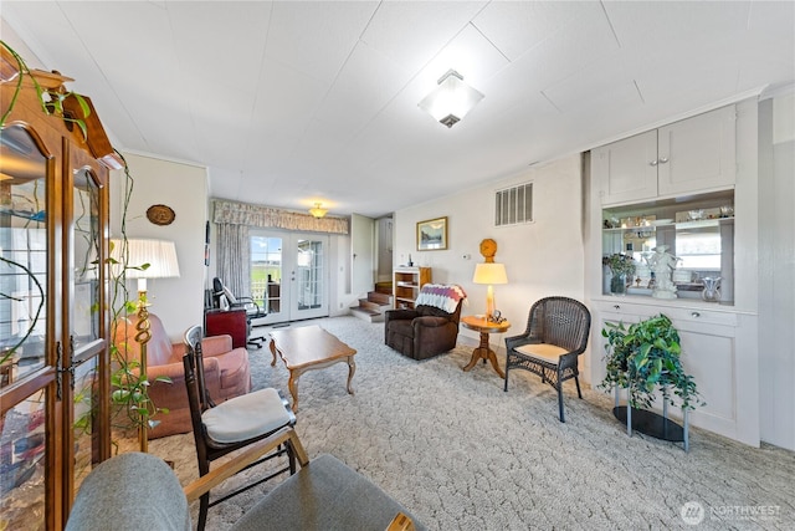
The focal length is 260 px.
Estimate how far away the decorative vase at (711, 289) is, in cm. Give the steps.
Endpoints: (711, 276), (711, 301)
True size ≈ 20.0 cm
Size in pixels = 301 - 276 = 25 px
Distance = focal length × true size / size in pixels = 260 × 20.0 / 25 = 208.0 cm
